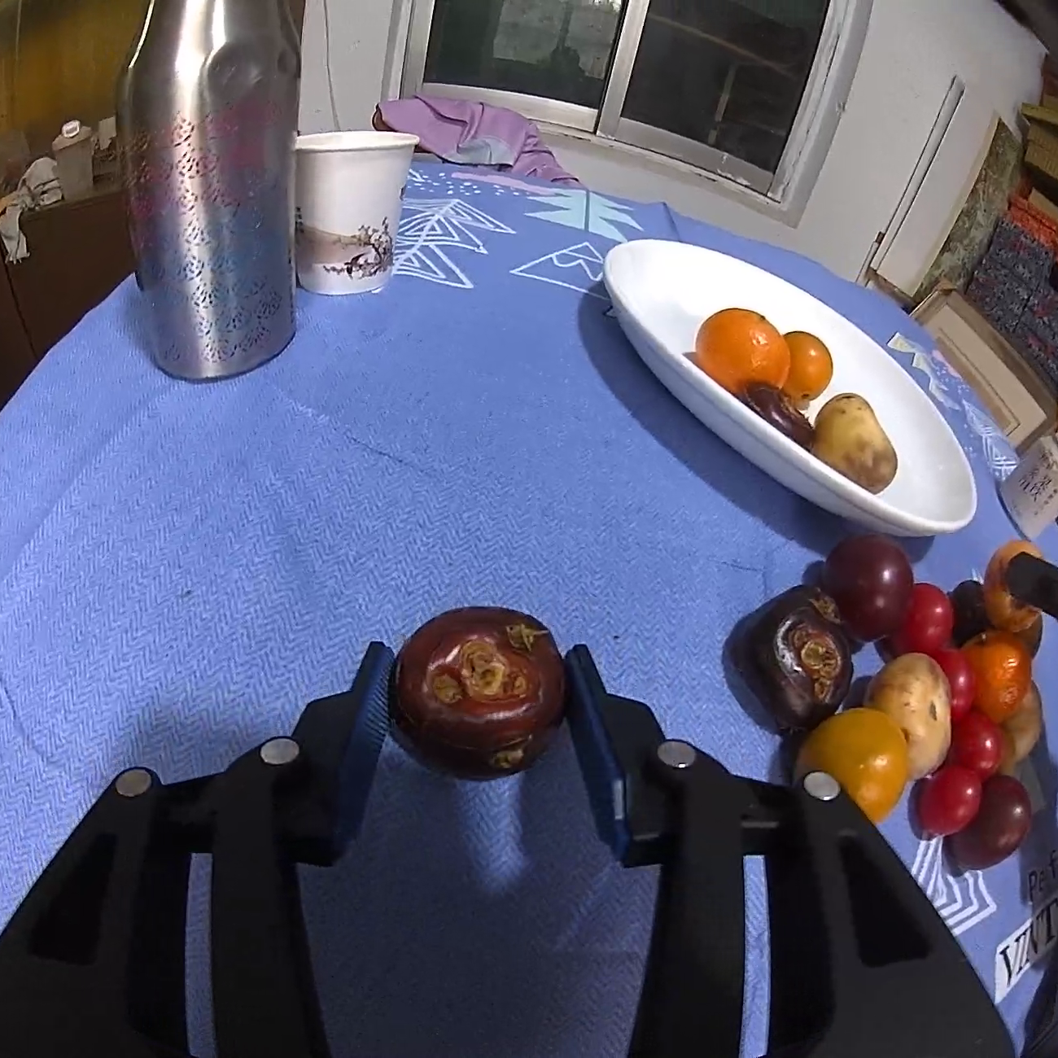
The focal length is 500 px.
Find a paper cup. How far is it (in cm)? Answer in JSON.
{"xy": [351, 177], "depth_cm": 18.0}
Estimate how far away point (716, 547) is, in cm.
16.6
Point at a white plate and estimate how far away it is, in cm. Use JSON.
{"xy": [667, 288], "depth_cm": 26.6}
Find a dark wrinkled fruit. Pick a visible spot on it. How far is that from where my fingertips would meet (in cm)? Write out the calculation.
Where the fingertips would meet: pixel (475, 666), depth ≈ 13.1 cm
Dark wrinkled fruit: pixel (477, 699), depth ≈ 10.1 cm
Forward = object depth − fingertip depth = 10.1 − 13.1 = -3.0 cm
Right of the fingertips ≈ 0.0 cm
Down from the fingertips ≈ -0.1 cm
Total distance = √(forward² + right² + down²) = √((-3.0)² + 0.0² + (-0.1)²) = 3.0 cm
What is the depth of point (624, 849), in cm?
6.2
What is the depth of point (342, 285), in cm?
22.9
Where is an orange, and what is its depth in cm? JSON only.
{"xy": [739, 351], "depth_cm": 18.8}
